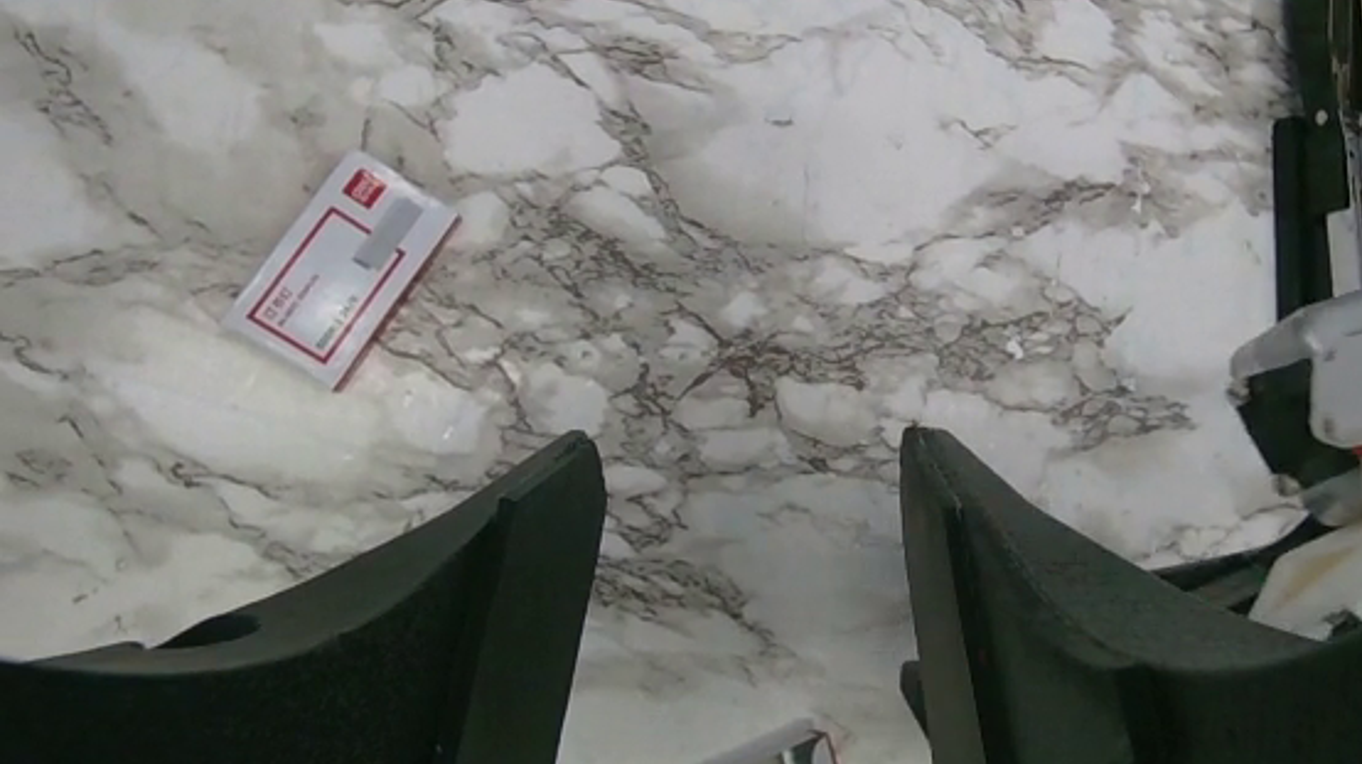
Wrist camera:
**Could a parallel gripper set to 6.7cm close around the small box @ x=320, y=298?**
yes

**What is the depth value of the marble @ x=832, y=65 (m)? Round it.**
It's about 0.37m away.

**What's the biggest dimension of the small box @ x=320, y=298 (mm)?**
Roughly 66mm at its longest.

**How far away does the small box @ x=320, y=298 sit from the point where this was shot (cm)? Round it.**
It's about 30cm away.

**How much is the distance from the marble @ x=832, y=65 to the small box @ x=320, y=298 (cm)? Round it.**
Approximately 20cm.

